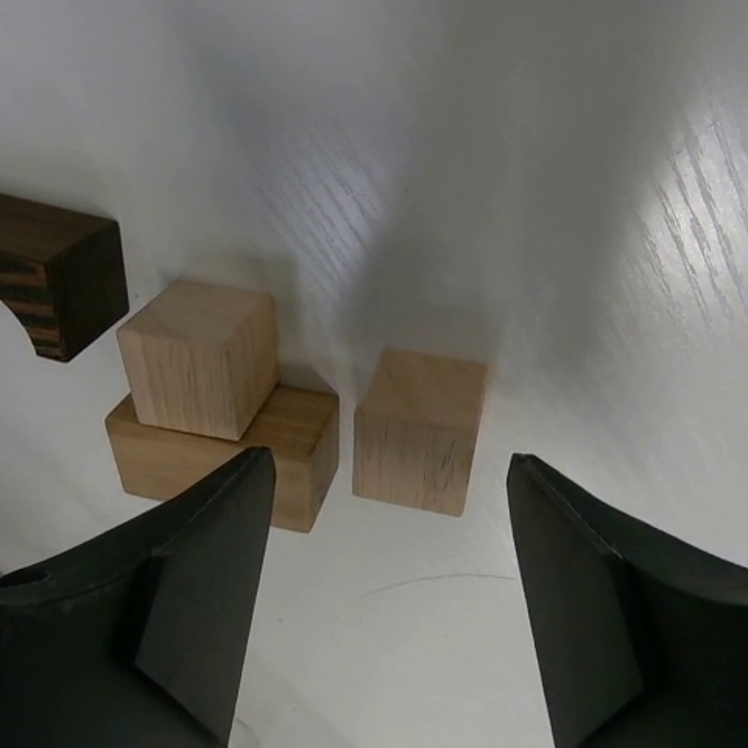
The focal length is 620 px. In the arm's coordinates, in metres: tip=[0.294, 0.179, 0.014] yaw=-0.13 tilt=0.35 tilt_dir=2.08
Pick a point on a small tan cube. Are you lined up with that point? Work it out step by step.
Small tan cube: pixel (200, 351)
Going straight down, the gripper lands at: (387, 462)
Error right in the image ≈ -0.046 m
Error up in the image ≈ 0.024 m
Image right, in the arm's axes = (cos(yaw), sin(yaw)) = (cos(-0.13), sin(-0.13)) = (0.992, -0.130)
Image up, in the arm's axes = (-sin(yaw), cos(yaw)) = (0.130, 0.992)
Move = error right × image right + error up × image up = -0.046 × (0.992, -0.130) + 0.024 × (0.130, 0.992) = (-0.043, 0.030) m
New position = tip + move = (0.294, 0.179) + (-0.043, 0.030) = (0.251, 0.209) m
Distance to move = √((-0.043)² + 0.030²) = 0.052 m
Lined up (within 0.02 m)? 0.052 ≥ 0.02, so no
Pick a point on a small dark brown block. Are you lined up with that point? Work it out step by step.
Small dark brown block: pixel (47, 261)
Going straight down, the gripper lands at: (387, 462)
Error right in the image ≈ -0.082 m
Error up in the image ≈ 0.044 m
Image right, in the arm's axes = (cos(yaw), sin(yaw)) = (cos(-0.13), sin(-0.13)) = (0.992, -0.130)
Image up, in the arm's axes = (-sin(yaw), cos(yaw)) = (0.130, 0.992)
Move = error right × image right + error up × image up = -0.082 × (0.992, -0.130) + 0.044 × (0.130, 0.992) = (-0.076, 0.054) m
New position = tip + move = (0.294, 0.179) + (-0.076, 0.054) = (0.218, 0.233) m
Distance to move = √((-0.076)² + 0.054²) = 0.093 m
Lined up (within 0.02 m)? 0.093 ≥ 0.02, so no
